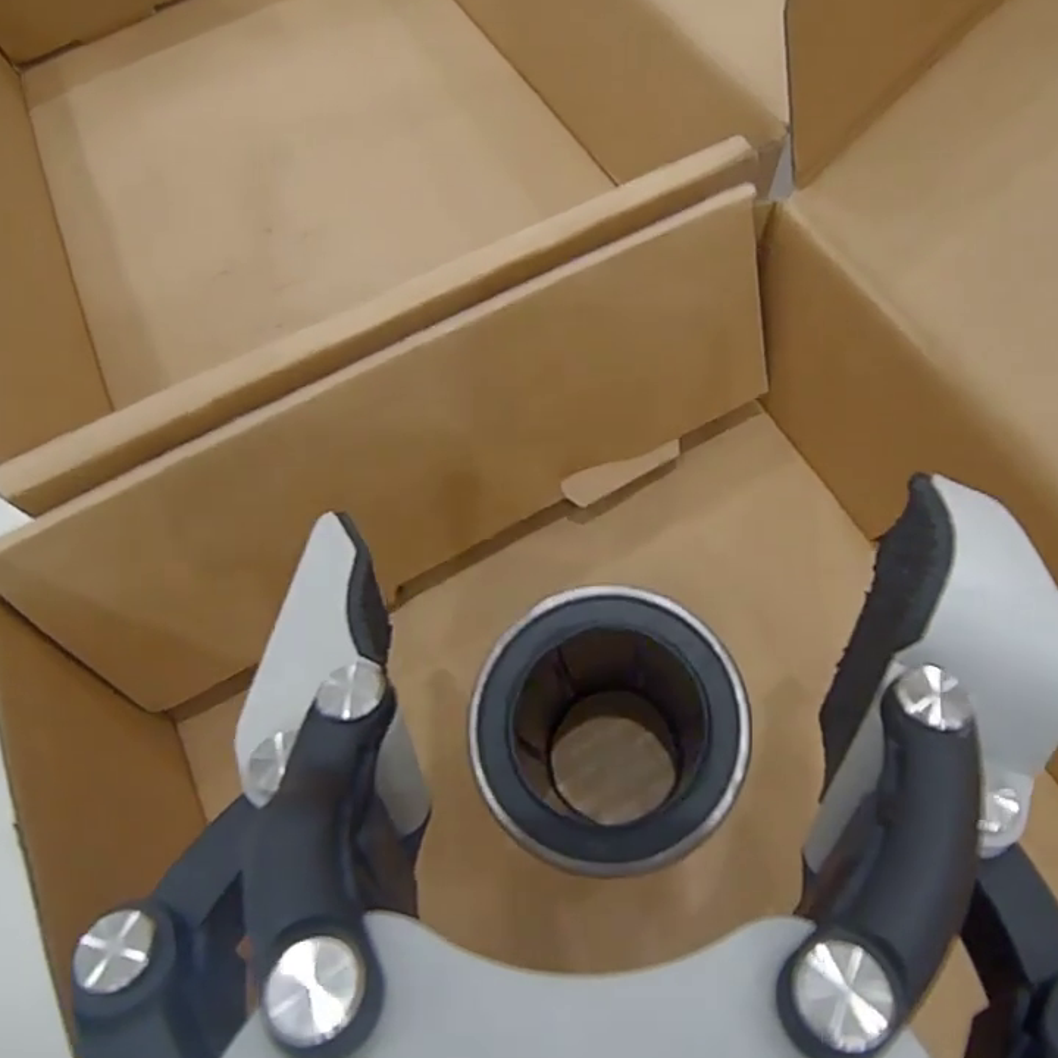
The real width of the cylindrical bearing located at x=625, y=666 is roughly 1.9 inches.
The cylindrical bearing located at x=625, y=666 has a depth from the camera of 5.9 inches.
